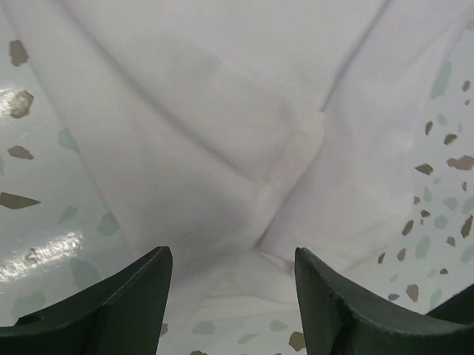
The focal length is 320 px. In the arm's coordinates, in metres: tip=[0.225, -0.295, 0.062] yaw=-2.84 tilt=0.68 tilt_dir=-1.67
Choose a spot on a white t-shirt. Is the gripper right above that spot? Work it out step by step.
White t-shirt: at (227, 149)
Going straight down, the gripper lands at: (208, 222)
Offset right in the image ≈ 0.011 m
Offset up in the image ≈ 0.044 m
Image right, in the arm's axes = (cos(yaw), sin(yaw)) = (cos(-2.84), sin(-2.84)) = (-0.955, -0.297)
Image up, in the arm's axes = (-sin(yaw), cos(yaw)) = (0.297, -0.955)
Move = offset right × image right + offset up × image up = 0.011 × (-0.955, -0.297) + 0.044 × (0.297, -0.955) = (0.003, -0.045) m
Target = tip + move = (0.225, -0.295) + (0.003, -0.045) = (0.228, -0.340) m
Distance to move = √(0.003² + (-0.045)²) = 0.045 m
Lined up (within 0.02 m)? 0.045 ≥ 0.02, so no
